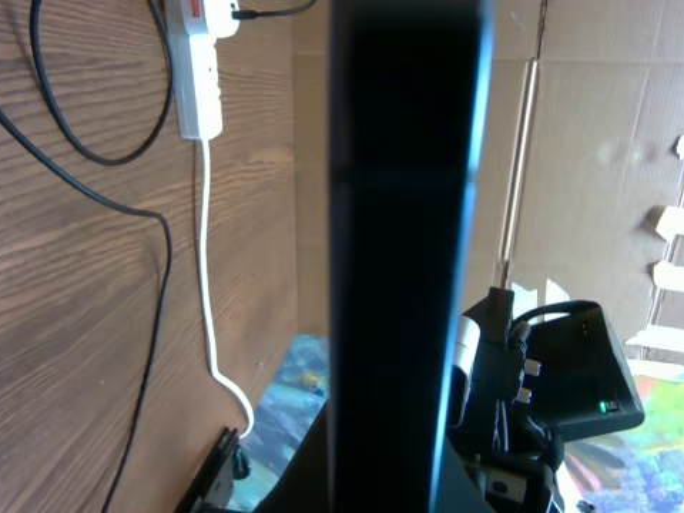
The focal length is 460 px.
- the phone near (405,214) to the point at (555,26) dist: 897mm.
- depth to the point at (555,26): 773mm.
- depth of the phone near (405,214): 48mm.
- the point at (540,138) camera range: 833mm.
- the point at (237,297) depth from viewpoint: 687mm.
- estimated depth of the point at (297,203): 970mm.
